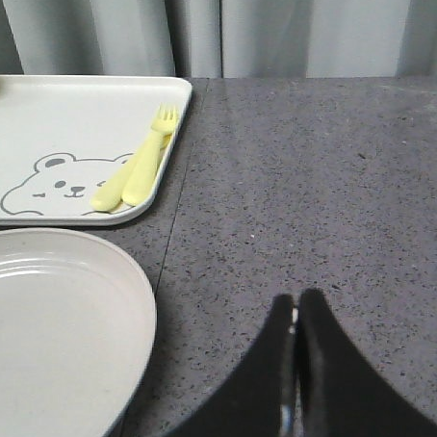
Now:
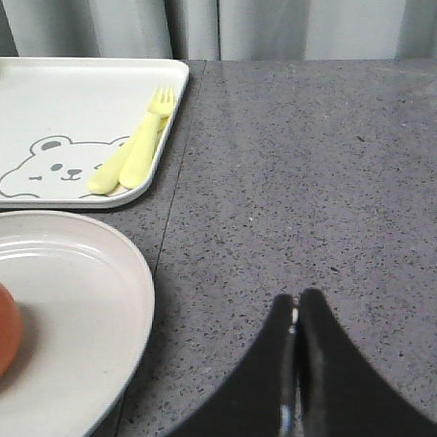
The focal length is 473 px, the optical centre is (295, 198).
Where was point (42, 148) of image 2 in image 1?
[46, 165]
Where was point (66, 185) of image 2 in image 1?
[70, 202]
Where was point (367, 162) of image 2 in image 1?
[368, 179]
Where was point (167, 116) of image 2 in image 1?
[170, 134]
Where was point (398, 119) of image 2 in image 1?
[399, 137]
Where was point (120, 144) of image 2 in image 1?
[124, 161]
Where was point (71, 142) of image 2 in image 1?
[75, 159]
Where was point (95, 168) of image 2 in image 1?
[98, 186]
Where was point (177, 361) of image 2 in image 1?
[178, 380]
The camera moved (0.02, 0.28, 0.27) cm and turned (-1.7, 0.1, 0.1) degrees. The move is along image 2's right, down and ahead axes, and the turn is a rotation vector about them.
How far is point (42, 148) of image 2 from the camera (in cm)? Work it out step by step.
Match in image 1: (46, 165)
Lens distortion: small
With the camera's turn undone = (46, 165) rotated by (1.7, -0.1, -0.1) degrees = (44, 151)
Shift in y = 151 - 148 = 3 px, too small to triangulate
Depth ≈ 44.1 cm
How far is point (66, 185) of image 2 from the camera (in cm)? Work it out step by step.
Match in image 1: (70, 202)
Lens distortion: small
With the camera's turn undone = (70, 202) rotated by (1.7, -0.1, -0.1) degrees = (69, 188)
Shift in x = 69 - 66 = 3 px, too small to triangulate
Depth ≈ 40.0 cm
